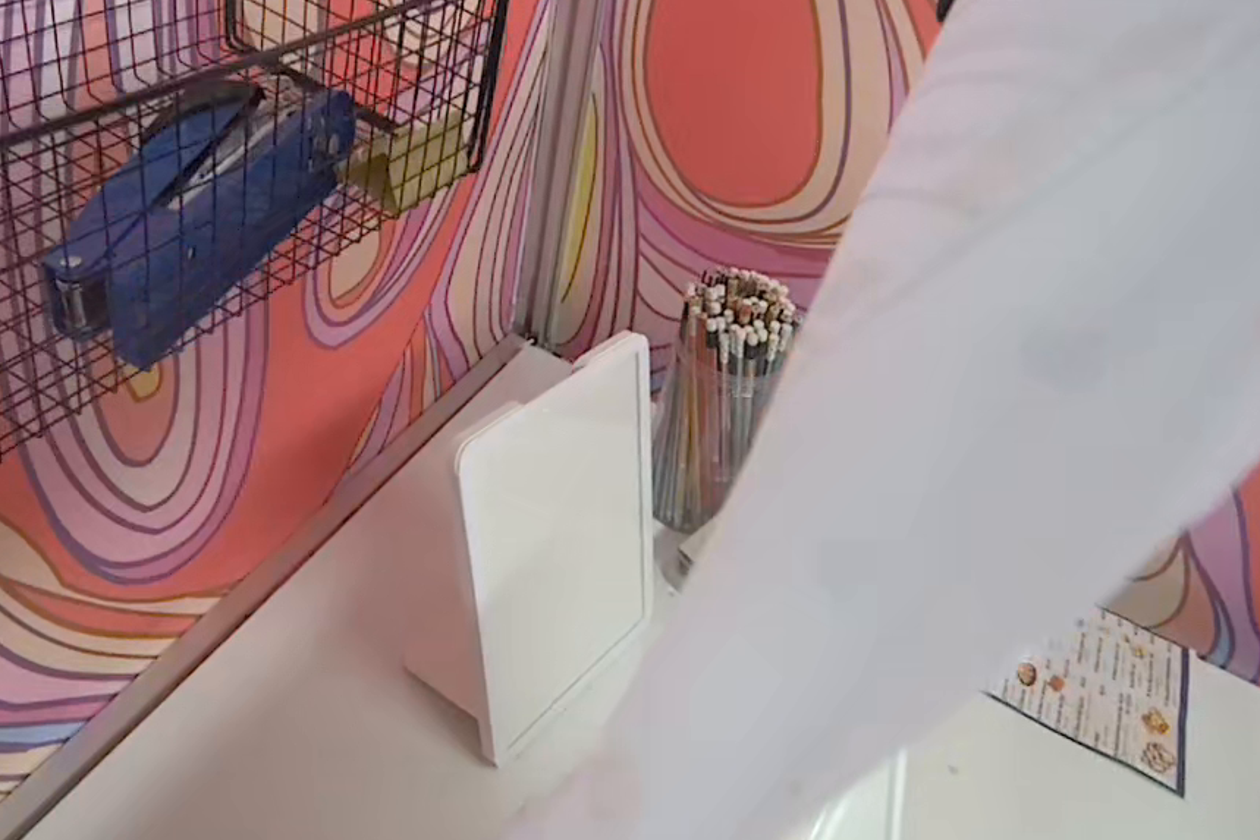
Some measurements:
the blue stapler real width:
56 mm
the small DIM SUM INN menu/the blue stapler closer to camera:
the blue stapler
